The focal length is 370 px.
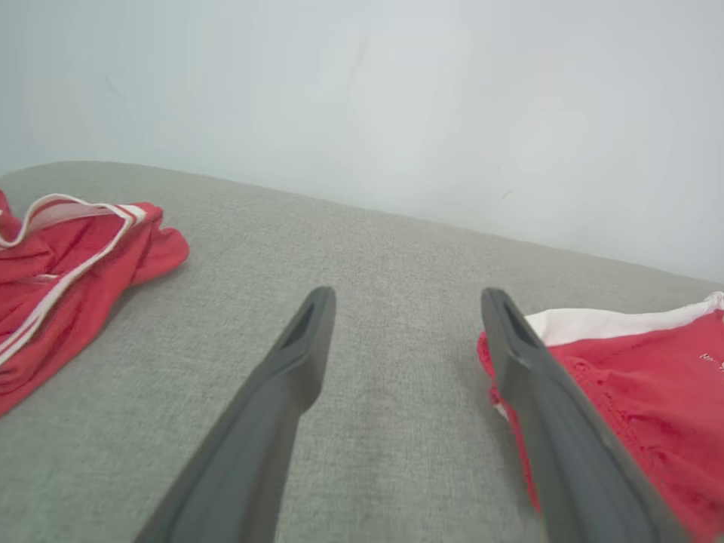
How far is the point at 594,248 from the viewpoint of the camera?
24.39 inches

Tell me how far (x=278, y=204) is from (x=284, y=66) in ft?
0.764

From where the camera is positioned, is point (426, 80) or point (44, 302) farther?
point (426, 80)

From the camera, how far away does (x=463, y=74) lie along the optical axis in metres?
0.489

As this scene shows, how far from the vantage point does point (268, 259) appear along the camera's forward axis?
0.287m

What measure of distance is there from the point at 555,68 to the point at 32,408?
62.0 centimetres

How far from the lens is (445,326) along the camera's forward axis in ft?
0.836

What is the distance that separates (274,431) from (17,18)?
68.4 centimetres

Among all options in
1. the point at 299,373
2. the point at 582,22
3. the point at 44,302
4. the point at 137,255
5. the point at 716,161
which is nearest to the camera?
the point at 299,373

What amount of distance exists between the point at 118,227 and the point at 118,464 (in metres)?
0.133

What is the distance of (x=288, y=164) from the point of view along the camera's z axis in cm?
56.5

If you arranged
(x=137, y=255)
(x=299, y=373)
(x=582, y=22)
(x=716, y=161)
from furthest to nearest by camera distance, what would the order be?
(x=716, y=161) > (x=582, y=22) > (x=137, y=255) > (x=299, y=373)

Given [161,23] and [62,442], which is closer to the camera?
[62,442]

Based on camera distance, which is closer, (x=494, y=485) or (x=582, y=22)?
(x=494, y=485)

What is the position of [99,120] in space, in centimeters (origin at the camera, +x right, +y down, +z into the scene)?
(-37.0, -21.3, 54.0)

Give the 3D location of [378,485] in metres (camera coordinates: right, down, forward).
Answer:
(0.007, 0.101, 0.166)

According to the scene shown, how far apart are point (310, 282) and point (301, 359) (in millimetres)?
190

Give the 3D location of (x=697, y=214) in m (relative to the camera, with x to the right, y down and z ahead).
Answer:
(0.587, -0.102, 0.576)

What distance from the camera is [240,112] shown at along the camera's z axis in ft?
1.733

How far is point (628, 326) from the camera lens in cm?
25.2

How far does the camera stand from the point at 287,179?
0.577 metres

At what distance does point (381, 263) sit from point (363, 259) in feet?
0.049

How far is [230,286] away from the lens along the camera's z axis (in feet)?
0.838
